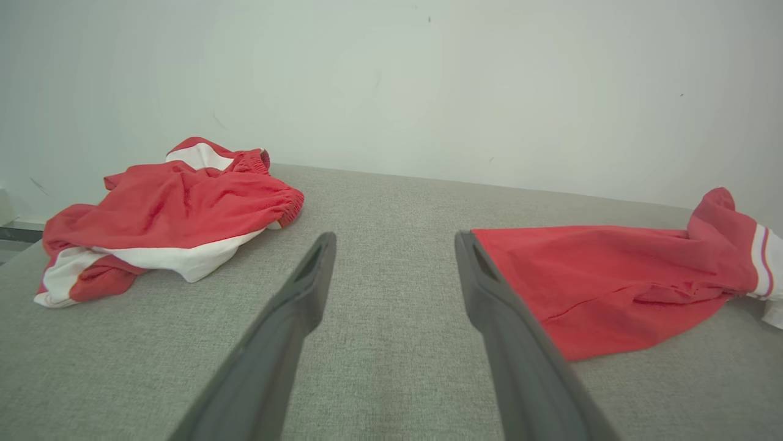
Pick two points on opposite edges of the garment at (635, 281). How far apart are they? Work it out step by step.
Actual size ≈ 10.7 cm
Opposite edges: (626, 227), (646, 347)
Size in the image = √((646 − 626)² + (347 − 227)²) = 122 px
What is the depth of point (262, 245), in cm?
27.7
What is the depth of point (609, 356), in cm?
22.6
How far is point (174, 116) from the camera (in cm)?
58.4
